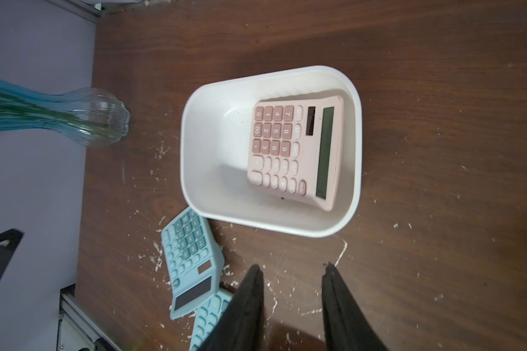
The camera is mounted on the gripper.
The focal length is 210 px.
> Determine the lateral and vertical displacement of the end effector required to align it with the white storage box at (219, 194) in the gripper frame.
left: 10.8 cm / down: 9.6 cm
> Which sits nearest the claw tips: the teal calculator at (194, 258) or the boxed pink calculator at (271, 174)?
the boxed pink calculator
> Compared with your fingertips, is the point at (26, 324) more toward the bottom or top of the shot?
bottom
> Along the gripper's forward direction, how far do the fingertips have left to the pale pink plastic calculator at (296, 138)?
around 18.1 cm
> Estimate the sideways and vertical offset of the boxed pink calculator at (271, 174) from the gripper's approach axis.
left: 2.8 cm / down: 5.5 cm
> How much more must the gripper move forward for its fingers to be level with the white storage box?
around 19.4 cm
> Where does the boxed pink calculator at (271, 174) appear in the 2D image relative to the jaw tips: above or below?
above
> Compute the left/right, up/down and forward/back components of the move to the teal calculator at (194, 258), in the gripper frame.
left: 16.0 cm / down: 20.2 cm / forward: 17.6 cm
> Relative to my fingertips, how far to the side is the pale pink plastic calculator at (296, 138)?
right: 0.5 cm
